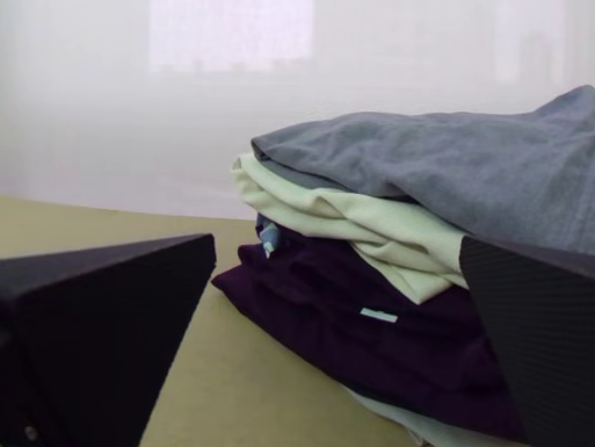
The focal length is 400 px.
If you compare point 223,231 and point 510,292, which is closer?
point 510,292

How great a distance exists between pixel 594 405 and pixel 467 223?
149mm

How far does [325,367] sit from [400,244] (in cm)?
11.2

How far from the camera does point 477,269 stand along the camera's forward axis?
3.75 inches

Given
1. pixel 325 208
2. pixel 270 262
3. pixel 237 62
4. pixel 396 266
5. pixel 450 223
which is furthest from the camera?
pixel 237 62

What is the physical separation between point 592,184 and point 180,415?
0.280m

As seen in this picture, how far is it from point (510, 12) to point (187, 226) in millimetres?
632

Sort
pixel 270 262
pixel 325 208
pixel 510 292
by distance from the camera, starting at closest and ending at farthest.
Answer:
pixel 510 292 → pixel 325 208 → pixel 270 262

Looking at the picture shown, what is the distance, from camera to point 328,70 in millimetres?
614

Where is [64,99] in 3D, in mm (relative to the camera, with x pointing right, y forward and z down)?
(-477, 676, -221)

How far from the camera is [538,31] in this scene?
1.797ft

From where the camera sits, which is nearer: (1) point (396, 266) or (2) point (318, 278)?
(1) point (396, 266)

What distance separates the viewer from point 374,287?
0.846 feet

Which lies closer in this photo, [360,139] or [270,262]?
[360,139]

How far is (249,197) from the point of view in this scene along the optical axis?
1.186 feet

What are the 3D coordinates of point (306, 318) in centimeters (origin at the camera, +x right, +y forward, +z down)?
(0.6, 30.1, 7.3)

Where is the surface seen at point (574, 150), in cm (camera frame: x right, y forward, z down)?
(15.3, 18.0, -3.4)

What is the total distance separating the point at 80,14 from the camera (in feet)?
2.009

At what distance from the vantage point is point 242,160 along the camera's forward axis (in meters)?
0.366

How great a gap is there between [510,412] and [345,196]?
0.167 meters

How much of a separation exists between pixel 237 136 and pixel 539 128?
52.6cm

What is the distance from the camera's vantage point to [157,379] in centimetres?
8.2

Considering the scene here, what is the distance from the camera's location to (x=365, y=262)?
26.5cm
